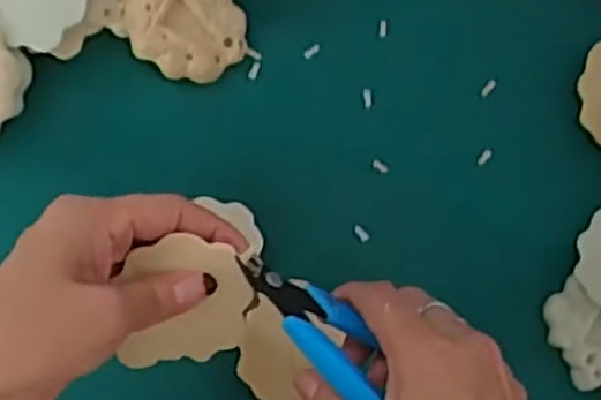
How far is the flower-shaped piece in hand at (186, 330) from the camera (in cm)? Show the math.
Opposite edges: (119, 278), (246, 278)
Physical size ≈ 5.4 cm
Size in pixels = 246 - 119 = 127 px
Focal length ≈ 850 px
Distance = focal length · physical size / size in pixels = 850 · 5.4 / 127 = 36.1 cm
